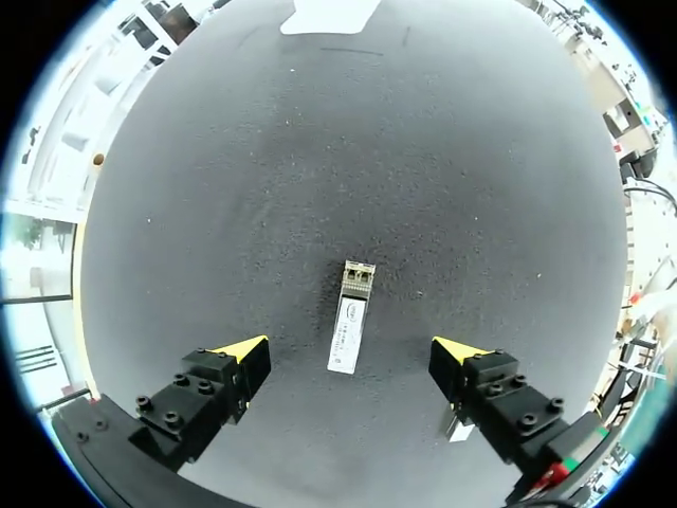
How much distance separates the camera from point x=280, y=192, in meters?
0.118 m
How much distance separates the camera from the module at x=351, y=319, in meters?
0.106 m
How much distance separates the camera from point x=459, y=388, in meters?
0.068 m
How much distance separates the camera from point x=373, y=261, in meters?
0.114 m
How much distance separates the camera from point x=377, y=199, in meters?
0.115 m
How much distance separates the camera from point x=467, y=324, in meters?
0.110 m
